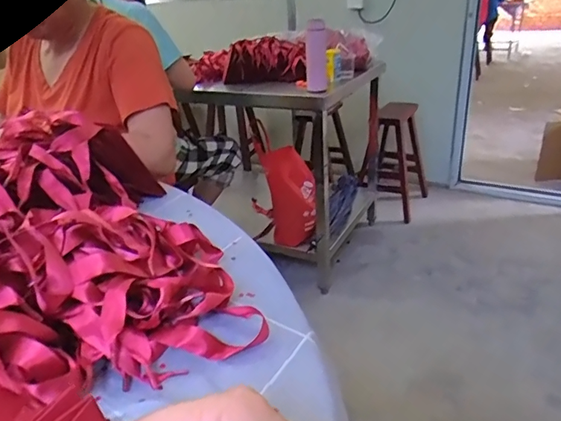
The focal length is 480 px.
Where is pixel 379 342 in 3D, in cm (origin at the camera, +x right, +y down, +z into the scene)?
(36.6, 48.6, 175.8)

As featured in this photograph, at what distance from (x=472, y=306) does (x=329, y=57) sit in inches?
40.52

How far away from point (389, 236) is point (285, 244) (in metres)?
0.619

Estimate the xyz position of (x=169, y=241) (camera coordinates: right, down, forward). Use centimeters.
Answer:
(-11.3, 3.2, 48.4)

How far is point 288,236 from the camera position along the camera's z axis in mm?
1835

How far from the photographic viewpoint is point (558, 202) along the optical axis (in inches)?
90.59

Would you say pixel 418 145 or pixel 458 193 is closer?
pixel 418 145

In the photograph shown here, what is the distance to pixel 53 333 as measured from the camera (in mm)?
366

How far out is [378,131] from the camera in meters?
2.147

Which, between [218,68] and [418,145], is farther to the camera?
[418,145]

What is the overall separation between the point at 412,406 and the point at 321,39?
1063 mm

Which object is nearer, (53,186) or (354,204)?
(53,186)

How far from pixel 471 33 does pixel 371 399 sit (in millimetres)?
1590

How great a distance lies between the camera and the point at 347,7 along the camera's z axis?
2.217 metres

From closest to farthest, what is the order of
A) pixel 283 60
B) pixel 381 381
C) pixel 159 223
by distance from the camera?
pixel 159 223 → pixel 381 381 → pixel 283 60

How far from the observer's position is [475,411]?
128.9 centimetres

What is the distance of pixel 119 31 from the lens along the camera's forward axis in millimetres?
871

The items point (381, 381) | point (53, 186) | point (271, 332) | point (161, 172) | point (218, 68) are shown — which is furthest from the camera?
point (218, 68)

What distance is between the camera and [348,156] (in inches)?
99.95

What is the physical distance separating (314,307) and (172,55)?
1038mm

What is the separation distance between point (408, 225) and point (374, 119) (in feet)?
1.764

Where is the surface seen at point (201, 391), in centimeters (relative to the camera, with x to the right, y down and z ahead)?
(-6.1, 13.9, 36.6)

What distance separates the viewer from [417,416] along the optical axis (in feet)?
4.218
